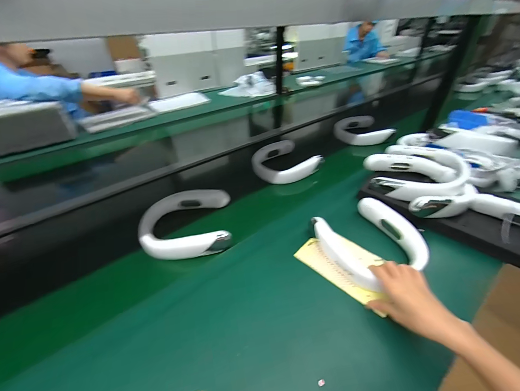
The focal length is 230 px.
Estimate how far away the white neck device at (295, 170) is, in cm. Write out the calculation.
Endpoints: (256, 175), (321, 155)
True size ≈ 23.3 cm
Size in pixels = √((321 − 256)² + (175 − 155)²) = 68 px
Distance = focal length × true size / size in pixels = 230 × 23.3 / 68 = 78.8 cm
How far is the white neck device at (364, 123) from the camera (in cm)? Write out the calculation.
Endpoints: (333, 130), (396, 130)
True size ≈ 25.9 cm
Size in pixels = 396 − 333 = 63 px
Distance = focal length × true size / size in pixels = 230 × 25.9 / 63 = 94.6 cm
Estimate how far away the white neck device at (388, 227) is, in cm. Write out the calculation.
Endpoints: (311, 219), (427, 263)
True size ≈ 26.1 cm
Size in pixels = √((427 − 311)² + (263 − 219)²) = 124 px
Distance = focal length × true size / size in pixels = 230 × 26.1 / 124 = 48.4 cm
